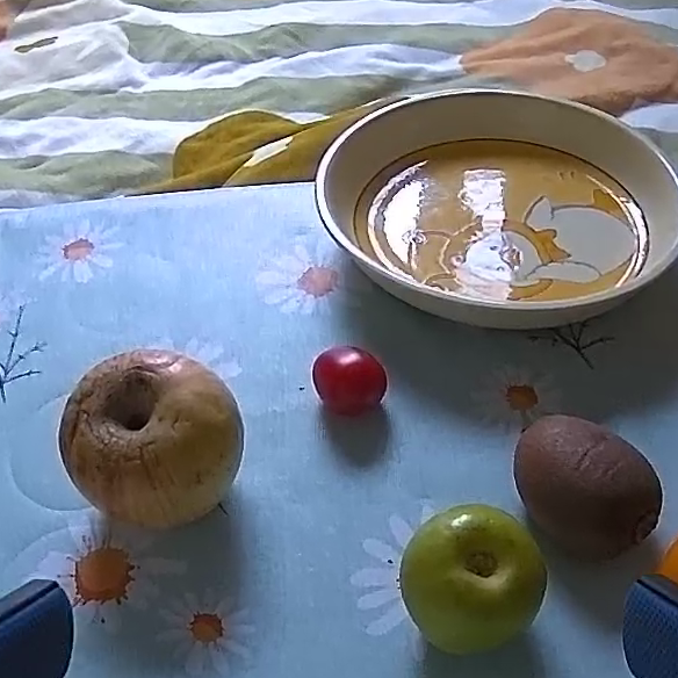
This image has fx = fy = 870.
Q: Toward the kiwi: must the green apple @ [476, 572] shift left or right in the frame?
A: Right.
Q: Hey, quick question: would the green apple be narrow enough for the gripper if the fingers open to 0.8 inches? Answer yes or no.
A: No.
